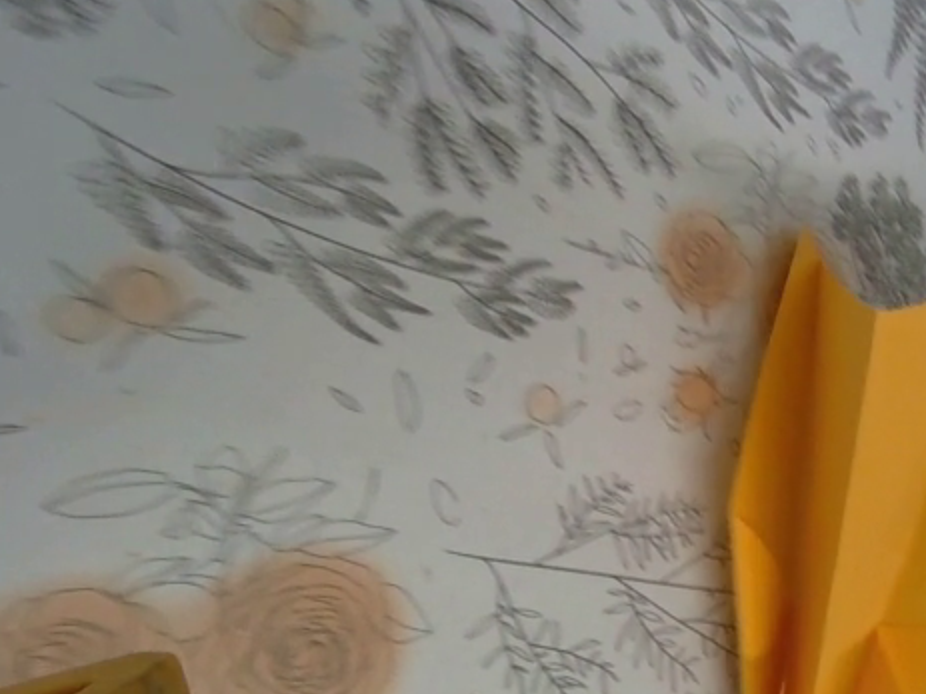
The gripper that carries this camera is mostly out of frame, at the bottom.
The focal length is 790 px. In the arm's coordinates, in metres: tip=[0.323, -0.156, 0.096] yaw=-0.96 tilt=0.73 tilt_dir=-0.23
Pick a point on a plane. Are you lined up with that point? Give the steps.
Plane: at (905, 495)
Where the gripper would land if lowered vertically: (345, 570)
Offset right in the picture ≈ 0.136 m
Offset up in the picture ≈ 0.008 m
Picture right, in the arm's axes = (cos(yaw), sin(yaw)) = (cos(-0.96), sin(-0.96)) = (0.574, -0.819)
Picture up, in the arm's axes = (-sin(yaw), cos(yaw)) = (0.819, 0.574)
Move = offset right · picture right + offset up · picture up = 0.136 · (0.574, -0.819) + 0.008 · (0.819, 0.574) = (0.085, -0.107) m
Goal = tip + move = (0.323, -0.156) + (0.085, -0.107) = (0.408, -0.263) m
Length of the move = √(0.085² + (-0.107)²) = 0.137 m
Lined up (within 0.02 m)? 0.137 ≥ 0.02, so no
